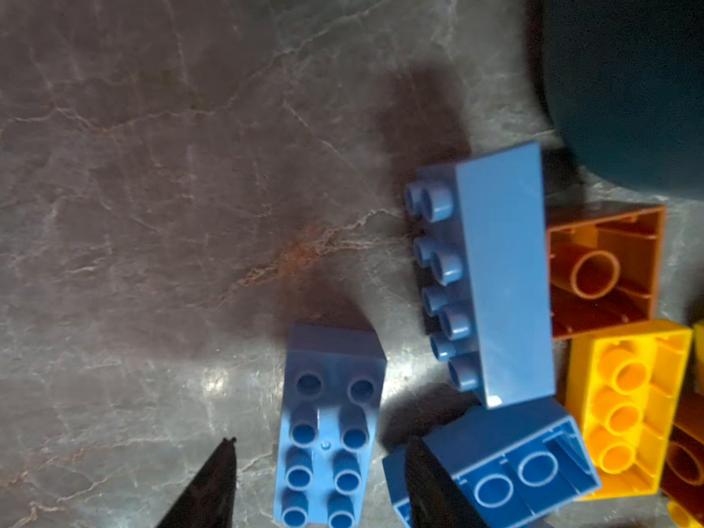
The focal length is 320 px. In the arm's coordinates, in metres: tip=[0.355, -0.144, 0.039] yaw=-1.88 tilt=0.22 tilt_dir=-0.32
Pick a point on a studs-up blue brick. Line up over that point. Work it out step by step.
Studs-up blue brick: pixel (327, 431)
Going straight down, the gripper lands at: (318, 441)
Offset right in the picture: about 0.003 m
Offset up in the picture: about 0.001 m
Picture right, in the arm's axes = (cos(yaw), sin(yaw)) = (cos(-1.88), sin(-1.88)) = (-0.304, -0.953)
Picture up, in the arm's axes = (-sin(yaw), cos(yaw)) = (0.953, -0.304)
Move = offset right * picture right + offset up * picture up = 0.003 * (-0.304, -0.953) + 0.001 * (0.953, -0.304) = (0.000, -0.003) m
New position = tip + move = (0.355, -0.144) + (0.000, -0.003) = (0.355, -0.147) m
Distance to move = sqrt(0.000^2 + (-0.003)^2) = 0.003 m
Lined up already (within 0.02 m)? 0.003 < 0.02, so yes
